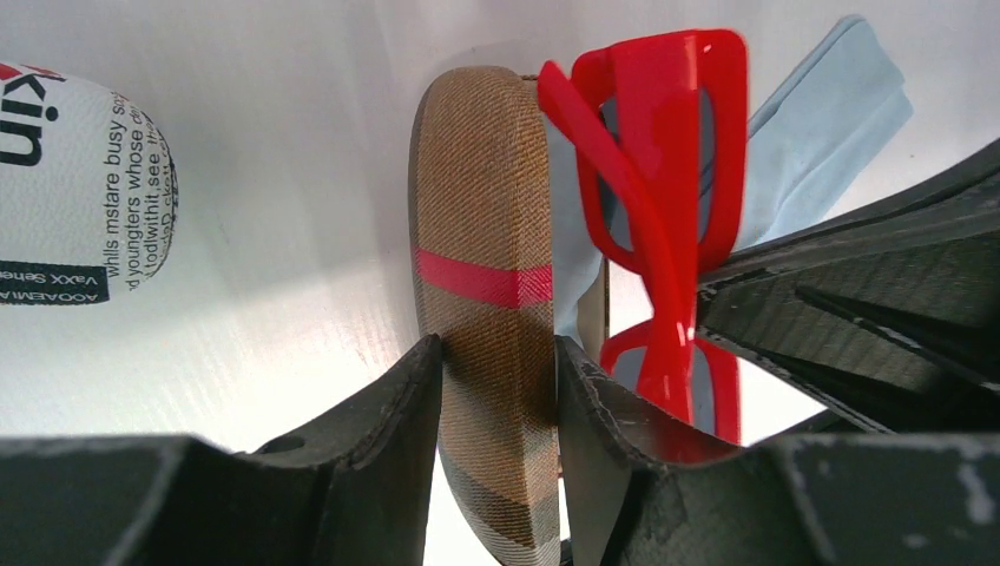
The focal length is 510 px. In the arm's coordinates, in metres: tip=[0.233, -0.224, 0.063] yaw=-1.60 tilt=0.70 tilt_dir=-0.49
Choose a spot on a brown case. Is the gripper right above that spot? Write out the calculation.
Brown case: pixel (478, 177)
Spot straight below the gripper: (496, 346)
Error right in the picture ~ -0.008 m
Error up in the picture ~ 0.049 m
Picture right, in the arm's axes = (cos(yaw), sin(yaw)) = (cos(-1.60), sin(-1.60)) = (-0.029, -1.000)
Picture up, in the arm's axes = (-sin(yaw), cos(yaw)) = (1.000, -0.029)
Move = error right * picture right + error up * picture up = -0.008 * (-0.029, -1.000) + 0.049 * (1.000, -0.029) = (0.049, 0.007) m
Target = tip + move = (0.233, -0.224) + (0.049, 0.007) = (0.282, -0.217) m
Distance to move = sqrt(0.049**2 + 0.007**2) = 0.049 m
Lined up (within 0.02 m)? 0.049 >= 0.02, so no
